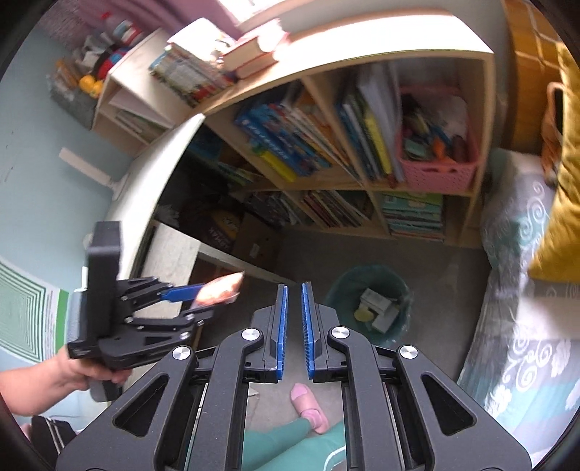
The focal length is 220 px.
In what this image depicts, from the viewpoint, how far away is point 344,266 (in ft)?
2.87

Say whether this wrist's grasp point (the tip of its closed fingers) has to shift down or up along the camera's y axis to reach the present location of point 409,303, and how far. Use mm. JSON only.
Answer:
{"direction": "down", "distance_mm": 124}

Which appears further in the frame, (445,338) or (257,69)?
(445,338)

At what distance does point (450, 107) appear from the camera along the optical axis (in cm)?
33.5

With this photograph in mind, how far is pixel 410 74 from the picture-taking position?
0.36 metres

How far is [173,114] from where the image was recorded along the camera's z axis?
46.2cm

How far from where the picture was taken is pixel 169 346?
0.14m

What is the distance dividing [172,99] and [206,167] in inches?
11.93

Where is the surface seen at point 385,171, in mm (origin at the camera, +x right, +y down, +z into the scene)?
(205, -144, 452)

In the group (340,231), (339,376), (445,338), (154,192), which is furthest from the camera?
(340,231)

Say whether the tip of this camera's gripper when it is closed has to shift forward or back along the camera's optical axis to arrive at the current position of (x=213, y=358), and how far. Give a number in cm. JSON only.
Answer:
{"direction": "back", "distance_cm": 6.2}

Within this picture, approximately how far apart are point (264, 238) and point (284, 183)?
0.35 metres

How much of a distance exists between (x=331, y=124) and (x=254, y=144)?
0.26 meters

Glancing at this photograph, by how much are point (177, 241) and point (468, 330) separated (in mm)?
905

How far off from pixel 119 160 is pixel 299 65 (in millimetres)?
880

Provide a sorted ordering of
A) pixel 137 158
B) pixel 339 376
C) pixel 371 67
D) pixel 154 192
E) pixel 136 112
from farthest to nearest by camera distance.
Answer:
pixel 137 158 → pixel 136 112 → pixel 154 192 → pixel 371 67 → pixel 339 376

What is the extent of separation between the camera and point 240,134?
530mm

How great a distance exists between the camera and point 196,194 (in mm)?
895

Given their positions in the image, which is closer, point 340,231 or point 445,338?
point 445,338

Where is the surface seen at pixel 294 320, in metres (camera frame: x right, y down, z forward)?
(0.003, 0.355, 0.888)

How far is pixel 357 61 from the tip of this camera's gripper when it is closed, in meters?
0.31

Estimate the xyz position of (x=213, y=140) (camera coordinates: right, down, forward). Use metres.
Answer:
(-0.258, -0.311, 0.641)

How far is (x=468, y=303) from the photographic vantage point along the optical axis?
56.3cm

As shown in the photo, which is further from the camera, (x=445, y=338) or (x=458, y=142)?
(x=445, y=338)

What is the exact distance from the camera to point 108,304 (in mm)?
112

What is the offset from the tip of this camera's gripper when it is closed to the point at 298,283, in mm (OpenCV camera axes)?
(20, 167, 819)

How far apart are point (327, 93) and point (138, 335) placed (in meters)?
0.42
